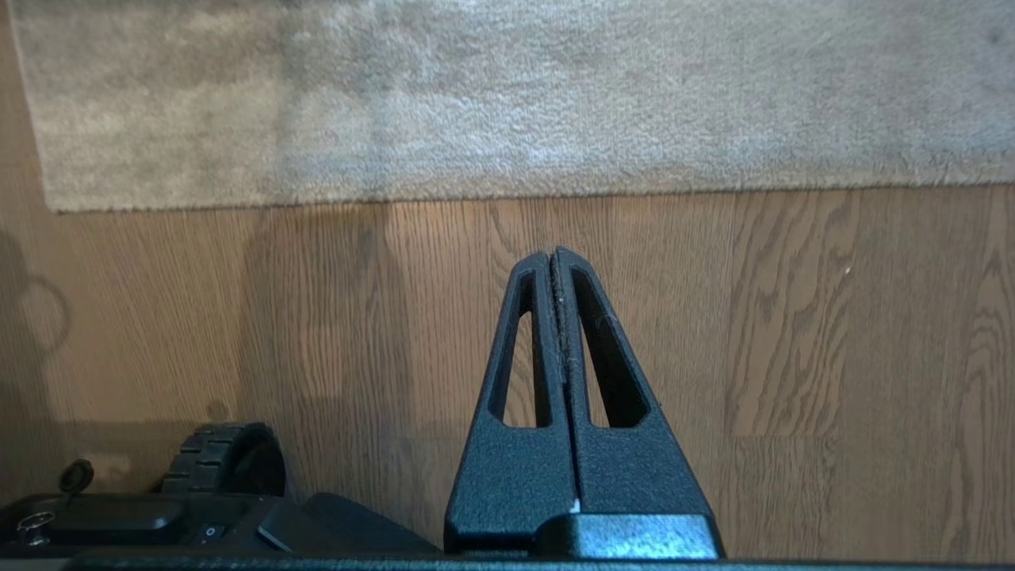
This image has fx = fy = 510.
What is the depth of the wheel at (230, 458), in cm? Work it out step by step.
Physical span ≈ 11.2 cm
Opposite edges: (175, 457), (283, 459)
Apparent span = √((283 − 175)² + (459 − 457)²) = 108 px
Distance = focal length × physical span / apparent span = 510 × 11.2 / 108 = 52.9 cm
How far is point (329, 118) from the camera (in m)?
0.519
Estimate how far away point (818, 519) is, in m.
0.579
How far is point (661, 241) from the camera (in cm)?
52.8
